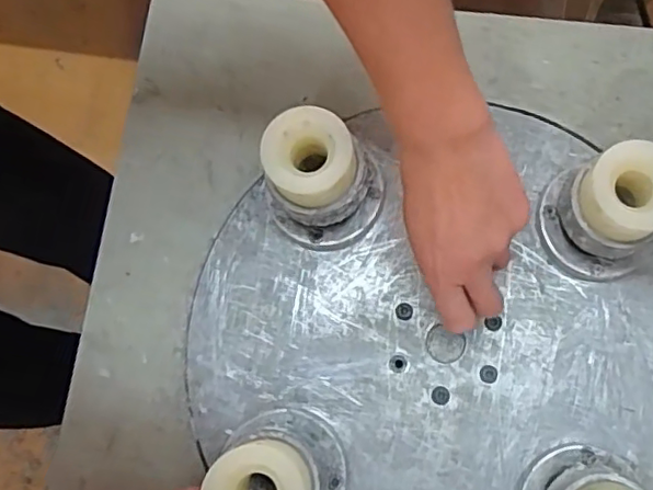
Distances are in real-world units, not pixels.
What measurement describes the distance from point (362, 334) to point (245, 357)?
8.0 cm

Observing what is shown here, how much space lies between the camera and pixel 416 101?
0.304 meters

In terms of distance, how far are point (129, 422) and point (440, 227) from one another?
24.6 centimetres

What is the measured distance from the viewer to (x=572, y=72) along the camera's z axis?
0.439 meters

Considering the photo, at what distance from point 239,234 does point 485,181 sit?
7.42 inches

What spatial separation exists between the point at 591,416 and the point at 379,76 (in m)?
0.259

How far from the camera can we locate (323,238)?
42.5cm

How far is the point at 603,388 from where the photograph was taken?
0.393 m

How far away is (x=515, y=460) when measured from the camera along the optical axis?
15.41 inches

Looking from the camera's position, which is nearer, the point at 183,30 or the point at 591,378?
the point at 591,378

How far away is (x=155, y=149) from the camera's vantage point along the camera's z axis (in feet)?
1.548

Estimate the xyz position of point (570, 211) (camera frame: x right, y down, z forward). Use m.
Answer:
(0.150, -0.021, 0.366)

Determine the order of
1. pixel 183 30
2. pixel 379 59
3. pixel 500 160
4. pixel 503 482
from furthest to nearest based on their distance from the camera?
1. pixel 183 30
2. pixel 503 482
3. pixel 500 160
4. pixel 379 59

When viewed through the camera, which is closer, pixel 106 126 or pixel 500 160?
pixel 500 160

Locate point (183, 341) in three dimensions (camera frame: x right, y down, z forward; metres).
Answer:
(-0.095, 0.066, 0.439)

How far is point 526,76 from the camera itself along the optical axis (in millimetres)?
445

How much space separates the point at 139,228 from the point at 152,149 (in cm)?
5.9

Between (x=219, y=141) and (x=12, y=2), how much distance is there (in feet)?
5.002

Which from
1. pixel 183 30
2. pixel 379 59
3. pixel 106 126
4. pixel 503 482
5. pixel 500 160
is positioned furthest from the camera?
pixel 106 126

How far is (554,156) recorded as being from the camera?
0.432 metres

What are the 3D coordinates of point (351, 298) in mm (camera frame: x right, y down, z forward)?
(18, 37, 429)

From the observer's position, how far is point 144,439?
425 mm

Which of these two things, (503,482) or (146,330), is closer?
(503,482)
